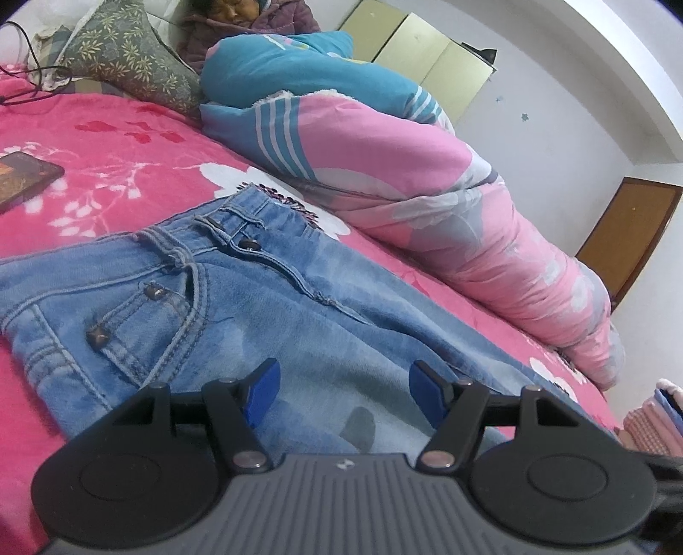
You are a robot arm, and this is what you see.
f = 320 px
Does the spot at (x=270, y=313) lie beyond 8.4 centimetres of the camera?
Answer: Yes
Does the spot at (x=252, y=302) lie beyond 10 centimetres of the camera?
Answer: Yes
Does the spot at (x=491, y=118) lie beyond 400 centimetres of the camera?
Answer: No
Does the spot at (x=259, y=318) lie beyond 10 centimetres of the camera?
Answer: Yes
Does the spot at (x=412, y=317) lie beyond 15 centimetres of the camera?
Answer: Yes
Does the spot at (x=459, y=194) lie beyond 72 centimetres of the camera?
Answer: No
